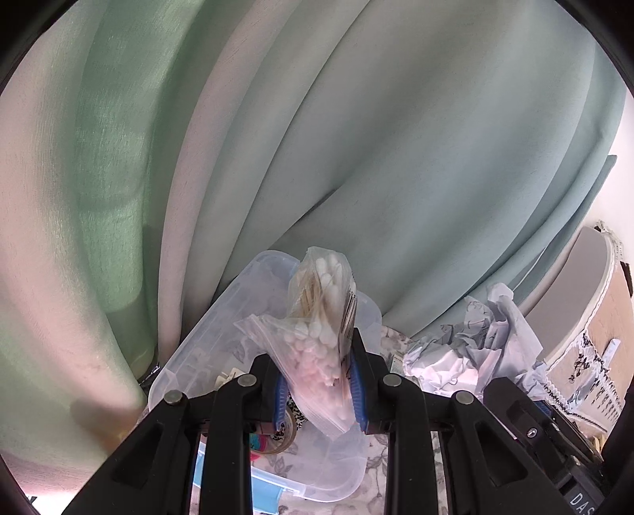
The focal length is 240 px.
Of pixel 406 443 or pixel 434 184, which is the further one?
pixel 434 184

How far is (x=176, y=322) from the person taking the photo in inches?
13.58

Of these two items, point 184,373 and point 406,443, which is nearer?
point 406,443

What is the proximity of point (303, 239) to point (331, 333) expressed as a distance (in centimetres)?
38.8

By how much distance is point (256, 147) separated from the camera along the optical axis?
28.2 centimetres

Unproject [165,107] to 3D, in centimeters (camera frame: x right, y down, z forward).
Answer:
(-16.7, -18.2, 18.1)

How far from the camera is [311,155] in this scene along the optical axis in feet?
1.170

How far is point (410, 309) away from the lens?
1.703 feet

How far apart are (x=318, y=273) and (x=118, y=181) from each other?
24.5 centimetres

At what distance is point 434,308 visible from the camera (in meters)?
0.498

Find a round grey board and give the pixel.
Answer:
(587, 293)

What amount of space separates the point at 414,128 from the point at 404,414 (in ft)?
1.206

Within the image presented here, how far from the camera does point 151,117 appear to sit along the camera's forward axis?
165 mm

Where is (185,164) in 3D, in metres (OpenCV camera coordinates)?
(-0.132, -0.107, 0.199)

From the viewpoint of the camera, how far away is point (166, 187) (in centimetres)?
31.3

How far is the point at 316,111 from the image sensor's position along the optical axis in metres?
0.304

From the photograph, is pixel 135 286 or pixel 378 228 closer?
pixel 135 286

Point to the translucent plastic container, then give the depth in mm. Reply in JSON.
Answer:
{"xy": [175, 369], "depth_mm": 181}

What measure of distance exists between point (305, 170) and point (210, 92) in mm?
228
